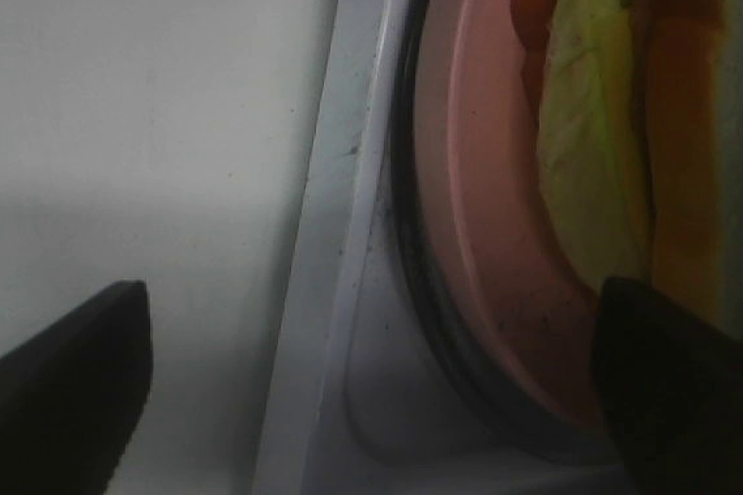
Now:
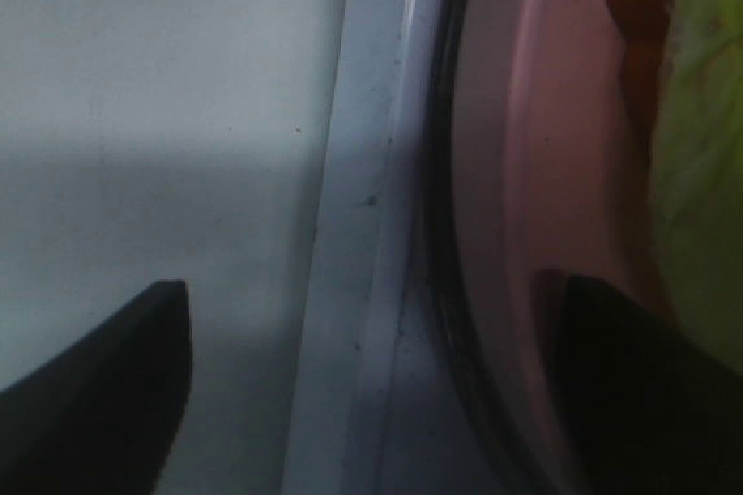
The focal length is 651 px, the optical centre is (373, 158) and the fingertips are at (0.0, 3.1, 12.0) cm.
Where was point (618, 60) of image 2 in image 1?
[520, 63]
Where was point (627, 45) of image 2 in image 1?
[526, 52]
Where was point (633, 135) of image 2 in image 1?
[530, 114]
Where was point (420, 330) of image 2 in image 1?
[382, 249]
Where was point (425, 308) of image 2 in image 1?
[387, 232]
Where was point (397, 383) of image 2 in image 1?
[365, 286]
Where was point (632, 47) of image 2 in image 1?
[529, 54]
